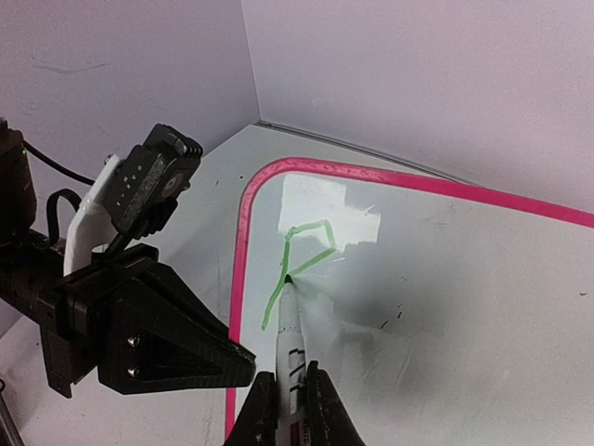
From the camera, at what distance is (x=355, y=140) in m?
0.630

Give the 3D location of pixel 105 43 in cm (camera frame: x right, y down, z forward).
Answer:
(-28.9, -28.3, 38.7)

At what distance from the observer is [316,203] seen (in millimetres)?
132

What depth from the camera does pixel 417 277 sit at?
123mm

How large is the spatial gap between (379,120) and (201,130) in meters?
0.359

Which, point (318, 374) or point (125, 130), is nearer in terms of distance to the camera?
point (318, 374)

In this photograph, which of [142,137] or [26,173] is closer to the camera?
[26,173]

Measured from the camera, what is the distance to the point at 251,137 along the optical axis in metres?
0.668

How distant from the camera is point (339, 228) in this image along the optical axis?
13.1cm

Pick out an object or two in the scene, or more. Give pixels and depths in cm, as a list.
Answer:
- marker (292, 335): 10.5 cm
- whiteboard (445, 280): 11.9 cm

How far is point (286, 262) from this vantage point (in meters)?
0.140

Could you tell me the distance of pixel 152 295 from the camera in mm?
146

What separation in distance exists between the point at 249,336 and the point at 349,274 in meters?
0.061

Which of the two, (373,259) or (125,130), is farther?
(125,130)

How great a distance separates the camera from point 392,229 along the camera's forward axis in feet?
0.406

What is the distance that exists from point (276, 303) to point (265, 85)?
64.3 cm

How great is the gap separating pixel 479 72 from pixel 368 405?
1.568 ft

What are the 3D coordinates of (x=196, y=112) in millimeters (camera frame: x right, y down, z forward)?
(-190, -224, 601)
